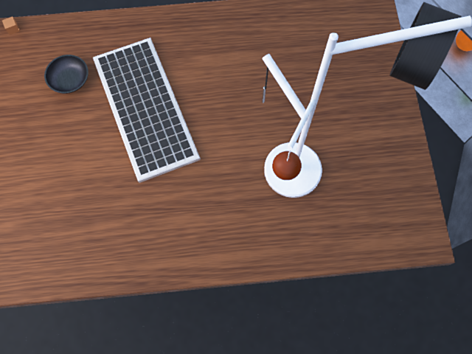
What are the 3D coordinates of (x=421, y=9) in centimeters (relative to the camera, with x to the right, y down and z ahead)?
(22.5, -20.4, 63.8)

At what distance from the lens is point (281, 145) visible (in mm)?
1054

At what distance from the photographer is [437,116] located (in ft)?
6.740

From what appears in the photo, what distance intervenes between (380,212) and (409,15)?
1.190m

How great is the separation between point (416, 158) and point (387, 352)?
961mm

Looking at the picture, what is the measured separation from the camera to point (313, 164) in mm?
1041

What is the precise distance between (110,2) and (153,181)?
1.446 m

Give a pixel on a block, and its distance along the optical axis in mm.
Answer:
(10, 26), 1133 mm

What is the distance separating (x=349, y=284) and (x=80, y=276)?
1.120 m

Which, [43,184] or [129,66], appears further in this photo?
[129,66]

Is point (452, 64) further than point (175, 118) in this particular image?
Yes

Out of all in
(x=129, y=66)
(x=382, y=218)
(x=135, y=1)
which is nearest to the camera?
(x=382, y=218)

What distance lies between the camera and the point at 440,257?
0.995 meters

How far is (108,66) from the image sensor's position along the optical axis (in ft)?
3.638

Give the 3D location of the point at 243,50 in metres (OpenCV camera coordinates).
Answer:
(0.017, -0.275, 1.141)

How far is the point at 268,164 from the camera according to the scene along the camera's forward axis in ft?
3.414

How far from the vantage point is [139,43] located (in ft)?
3.709

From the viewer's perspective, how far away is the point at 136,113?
1073 mm

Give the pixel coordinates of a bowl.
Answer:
(66,74)
